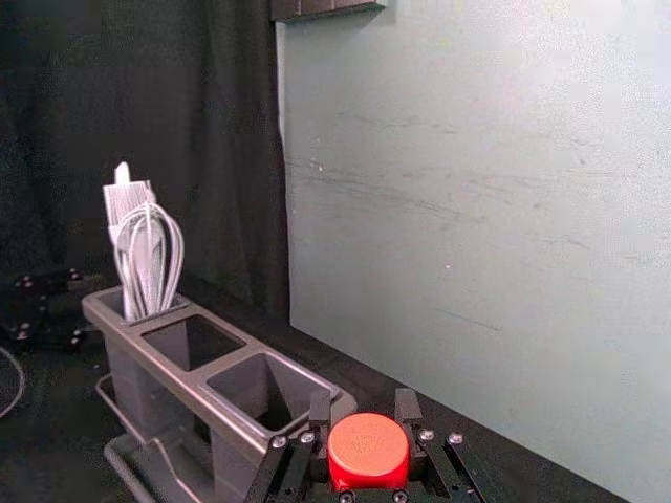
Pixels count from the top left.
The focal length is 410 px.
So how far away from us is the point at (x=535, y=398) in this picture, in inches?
27.5 inches
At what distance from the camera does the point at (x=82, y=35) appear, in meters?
0.711 meters
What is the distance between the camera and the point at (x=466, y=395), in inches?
31.1 inches
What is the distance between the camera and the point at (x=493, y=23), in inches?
23.7 inches
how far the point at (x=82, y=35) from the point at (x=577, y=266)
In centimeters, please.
89.9 centimeters
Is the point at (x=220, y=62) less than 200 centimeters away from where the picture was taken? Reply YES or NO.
YES
